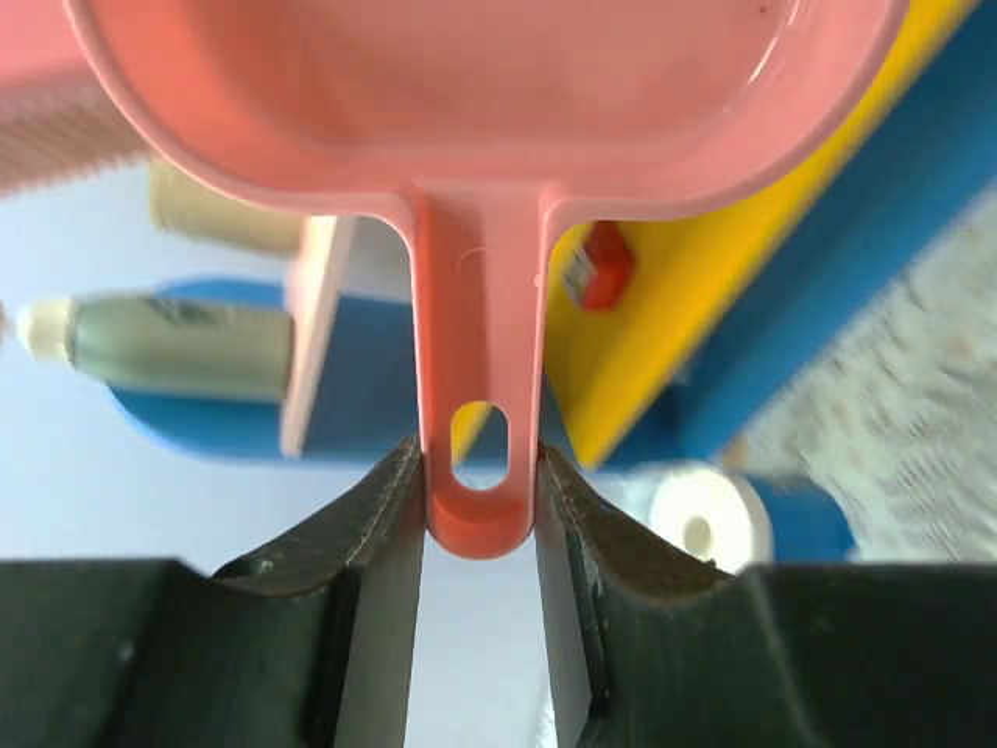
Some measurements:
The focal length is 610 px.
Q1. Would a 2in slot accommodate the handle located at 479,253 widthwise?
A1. Yes

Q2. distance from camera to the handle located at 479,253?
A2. 11.9cm

